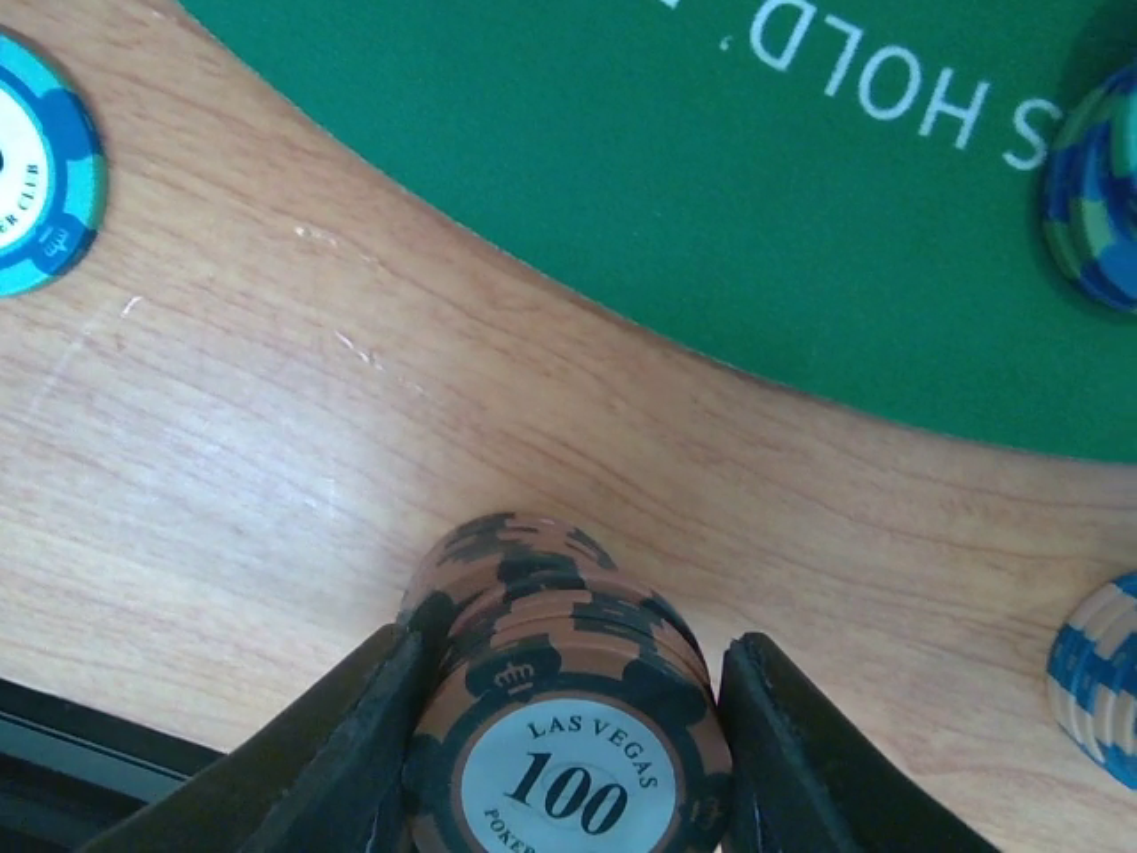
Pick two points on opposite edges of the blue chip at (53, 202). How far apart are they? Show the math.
Physical size ≈ 3.1 cm
Edge pixels: (53, 70), (53, 279)
Size in pixels = 279 - 70 = 209 px
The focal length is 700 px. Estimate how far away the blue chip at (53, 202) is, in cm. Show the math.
Depth = focal length · physical size / size in pixels = 700 · 3.1 / 209 = 10.4 cm
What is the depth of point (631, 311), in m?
0.11
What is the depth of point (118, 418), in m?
0.12
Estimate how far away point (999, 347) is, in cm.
11.4
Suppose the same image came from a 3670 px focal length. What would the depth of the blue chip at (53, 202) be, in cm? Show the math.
Depth = focal length · physical size / size in pixels = 3670 · 3.1 / 209 = 54.4 cm
